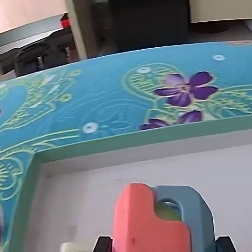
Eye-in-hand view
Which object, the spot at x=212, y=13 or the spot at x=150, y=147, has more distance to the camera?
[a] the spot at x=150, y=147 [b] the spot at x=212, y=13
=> b
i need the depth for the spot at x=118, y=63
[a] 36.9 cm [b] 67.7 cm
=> a
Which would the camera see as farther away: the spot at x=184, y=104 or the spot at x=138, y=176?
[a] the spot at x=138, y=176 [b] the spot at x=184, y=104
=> b
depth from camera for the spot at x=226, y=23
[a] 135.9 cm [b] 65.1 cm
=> a
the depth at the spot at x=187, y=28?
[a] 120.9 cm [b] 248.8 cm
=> a
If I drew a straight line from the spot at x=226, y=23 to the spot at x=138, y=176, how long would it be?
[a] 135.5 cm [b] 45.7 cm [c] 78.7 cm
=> a
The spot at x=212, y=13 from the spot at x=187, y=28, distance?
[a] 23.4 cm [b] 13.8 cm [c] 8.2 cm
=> b
